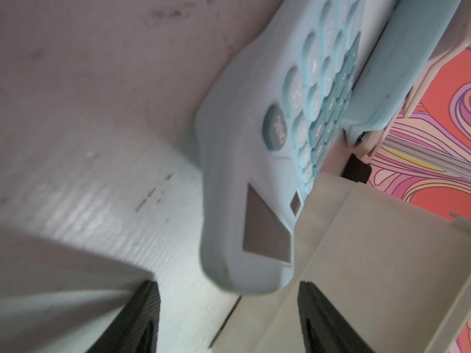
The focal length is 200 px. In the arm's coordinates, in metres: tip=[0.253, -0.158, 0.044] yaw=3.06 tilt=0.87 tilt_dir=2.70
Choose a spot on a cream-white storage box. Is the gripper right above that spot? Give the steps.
Cream-white storage box: at (372, 268)
Going straight down, the gripper lands at: (194, 247)
Error right in the image ≈ 0.109 m
Error up in the image ≈ -0.070 m
Image right, in the arm's axes = (cos(yaw), sin(yaw)) = (cos(3.06), sin(3.06)) = (-0.997, 0.082)
Image up, in the arm's axes = (-sin(yaw), cos(yaw)) = (-0.082, -0.997)
Move = error right * image right + error up * image up = 0.109 * (-0.997, 0.082) + (-0.070) * (-0.082, -0.997) = (-0.103, 0.079) m
Target = tip + move = (0.253, -0.158) + (-0.103, 0.079) = (0.150, -0.079) m
Length of the move = sqrt((-0.103)^2 + 0.079^2) = 0.130 m
Lined up (within 0.02 m)? 0.130 >= 0.02, so no
